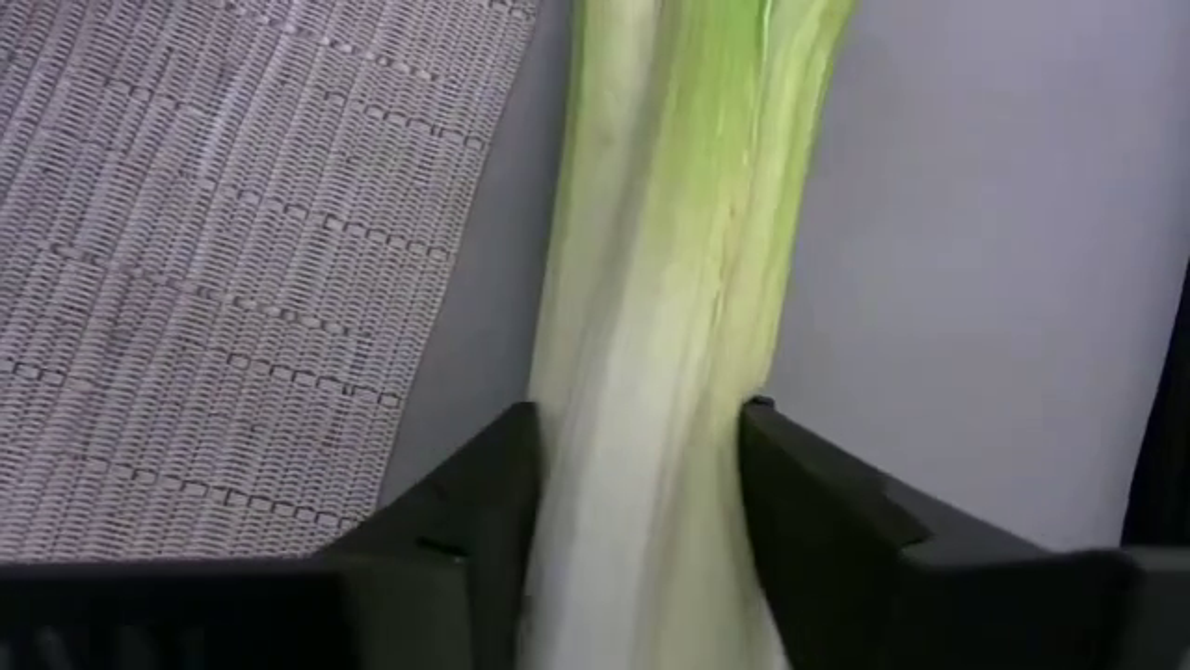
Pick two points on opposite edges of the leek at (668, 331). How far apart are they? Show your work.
Real size ~ 4.1 cm
Endpoints: (540, 316), (775, 344)
Size in the image = sqrt((775 - 540)**2 + (344 - 316)**2) = 237 px
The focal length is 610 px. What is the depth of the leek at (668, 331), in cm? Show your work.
Depth = focal length * real size / size in the image = 610 * 4.1 / 237 = 10.6 cm
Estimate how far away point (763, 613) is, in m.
0.098
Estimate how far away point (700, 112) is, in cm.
10.1
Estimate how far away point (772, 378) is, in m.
0.129
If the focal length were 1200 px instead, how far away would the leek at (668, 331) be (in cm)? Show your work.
Depth = focal length * real size / size in the image = 1200 * 4.1 / 237 = 20.8 cm
